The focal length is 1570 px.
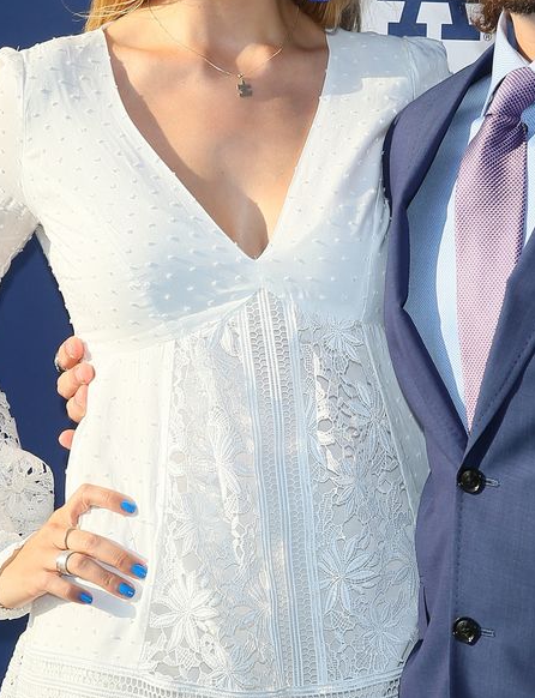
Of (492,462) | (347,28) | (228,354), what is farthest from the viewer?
(347,28)

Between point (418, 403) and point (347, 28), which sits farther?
point (347, 28)

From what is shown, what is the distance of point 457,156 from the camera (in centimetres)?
183

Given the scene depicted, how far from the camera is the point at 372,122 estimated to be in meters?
2.00

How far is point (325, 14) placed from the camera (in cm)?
220

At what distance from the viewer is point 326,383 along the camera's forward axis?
1848mm

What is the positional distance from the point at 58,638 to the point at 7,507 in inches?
11.0

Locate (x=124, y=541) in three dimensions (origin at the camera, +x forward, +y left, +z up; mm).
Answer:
(1827, 165, -223)

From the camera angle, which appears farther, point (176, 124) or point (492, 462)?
point (176, 124)

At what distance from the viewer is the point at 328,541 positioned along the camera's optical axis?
181 cm

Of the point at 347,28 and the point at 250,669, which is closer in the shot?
the point at 250,669

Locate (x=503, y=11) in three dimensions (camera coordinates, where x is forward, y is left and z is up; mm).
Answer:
(1852, -279, 400)

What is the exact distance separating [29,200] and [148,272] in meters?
0.21

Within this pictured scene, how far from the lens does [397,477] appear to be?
1.88 metres

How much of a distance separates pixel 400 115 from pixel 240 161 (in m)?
0.21

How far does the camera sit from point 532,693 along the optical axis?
1.53 metres

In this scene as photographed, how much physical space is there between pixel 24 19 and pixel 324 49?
820 millimetres

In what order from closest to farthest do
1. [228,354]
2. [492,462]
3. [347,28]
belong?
[492,462], [228,354], [347,28]

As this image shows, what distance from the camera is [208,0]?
209 cm

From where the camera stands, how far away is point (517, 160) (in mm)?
1684

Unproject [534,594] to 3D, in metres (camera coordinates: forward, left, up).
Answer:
(1.52, -0.26, -0.24)

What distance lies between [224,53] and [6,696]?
860 millimetres

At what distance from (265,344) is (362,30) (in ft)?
3.05
